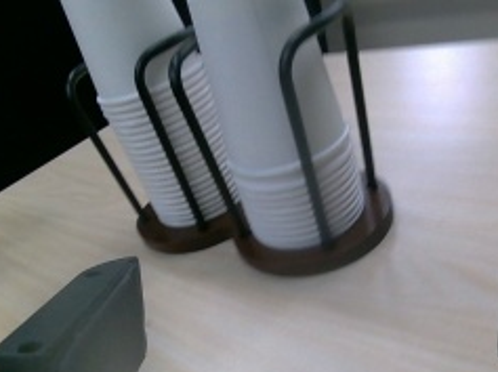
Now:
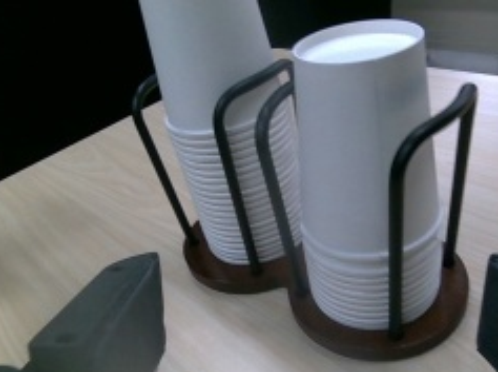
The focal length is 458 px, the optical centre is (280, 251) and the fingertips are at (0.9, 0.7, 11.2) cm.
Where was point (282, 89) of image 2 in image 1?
[188, 43]
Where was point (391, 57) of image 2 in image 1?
out of view
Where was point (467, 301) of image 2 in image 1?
[393, 216]
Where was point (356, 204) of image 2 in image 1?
[262, 120]
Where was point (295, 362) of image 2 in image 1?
[243, 291]
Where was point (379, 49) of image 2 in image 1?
out of view
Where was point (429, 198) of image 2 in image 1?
[329, 111]
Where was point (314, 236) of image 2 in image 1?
[237, 165]
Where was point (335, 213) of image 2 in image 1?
[247, 133]
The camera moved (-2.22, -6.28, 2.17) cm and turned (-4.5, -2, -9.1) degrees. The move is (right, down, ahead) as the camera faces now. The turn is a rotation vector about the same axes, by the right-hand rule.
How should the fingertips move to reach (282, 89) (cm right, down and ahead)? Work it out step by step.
In image 1: (188, 43)
Lens distortion: small
Corrected for the turn = (188, 43) rotated by (4.5, 2, 9.1) degrees = (239, -12)
Shift in y = -12 - 89 = -101 px
Pixels from centre = -12 - 251 = -263 px
Depth = (focal length * move down - pixels from centre * move ahead) / shift = (458 * (-6.28) - (-263) * 2.17) / (-101) = (-2876.24 - (-570.71)) / (-101) = -2305.53 / (-101) = 22.8 cm
Right of the camera = (x - centre x) * depth / focal length = (282 - 280) * 22.8 / 458 = 0.1 cm
Down from the camera = (y - centre y) * depth / focal length = (89 - 251) * 22.8 / 458 = -8.1 cm
Offset = (right, down, depth) - fingertips = (0.1, -8.1, 22.8) - (0.9, 0.7, 11.2) = (-0.8, -8.8, 11.6) cm
Between the fingers? no
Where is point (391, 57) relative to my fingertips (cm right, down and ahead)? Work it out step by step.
In image 1: out of view, so can't triangulate
Depth: about 17.1 cm
Right of the camera = (x - centre x) * depth / focal length = (391 - 280) * 17.1 / 458 = 4.1 cm
Down from the camera = (y - centre y) * depth / focal length = (57 - 251) * 17.1 / 458 = -7.2 cm
Offset = (right, down, depth) - fingertips = (4.1, -7.2, 17.1) - (0.9, 0.7, 11.2) = (3.2, -7.9, 5.9) cm
Between the fingers? no
